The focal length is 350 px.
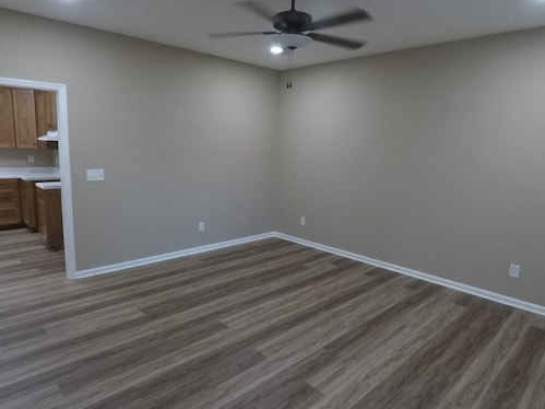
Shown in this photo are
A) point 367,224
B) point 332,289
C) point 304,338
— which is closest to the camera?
point 304,338

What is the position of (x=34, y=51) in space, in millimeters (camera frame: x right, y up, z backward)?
(-2352, 1512, -3538)

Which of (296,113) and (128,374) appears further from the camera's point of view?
(296,113)

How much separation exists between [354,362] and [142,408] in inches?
57.5

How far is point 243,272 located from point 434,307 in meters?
2.20

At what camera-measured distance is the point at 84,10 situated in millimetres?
3288

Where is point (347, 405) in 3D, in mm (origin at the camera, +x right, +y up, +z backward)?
(472, -1246, -2164)

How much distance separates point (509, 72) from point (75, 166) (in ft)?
15.3

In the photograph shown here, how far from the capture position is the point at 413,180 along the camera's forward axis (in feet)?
13.8

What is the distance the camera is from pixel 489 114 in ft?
11.6

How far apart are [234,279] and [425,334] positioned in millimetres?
2135

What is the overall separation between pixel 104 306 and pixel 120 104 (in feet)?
7.44

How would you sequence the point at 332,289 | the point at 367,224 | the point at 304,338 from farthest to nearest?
the point at 367,224, the point at 332,289, the point at 304,338

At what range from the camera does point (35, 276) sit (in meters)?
4.18

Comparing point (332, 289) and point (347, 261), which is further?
point (347, 261)

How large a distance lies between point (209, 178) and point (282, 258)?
157 centimetres

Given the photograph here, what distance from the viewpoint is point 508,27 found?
3201 millimetres

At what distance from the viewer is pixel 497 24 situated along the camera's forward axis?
3135 mm

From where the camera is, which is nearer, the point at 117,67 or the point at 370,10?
the point at 370,10

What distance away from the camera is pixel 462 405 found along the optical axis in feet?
7.09

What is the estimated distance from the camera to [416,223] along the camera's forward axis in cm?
424

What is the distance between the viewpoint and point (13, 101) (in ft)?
20.0

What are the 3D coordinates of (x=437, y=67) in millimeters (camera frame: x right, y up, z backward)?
(1882, 1561, -3852)
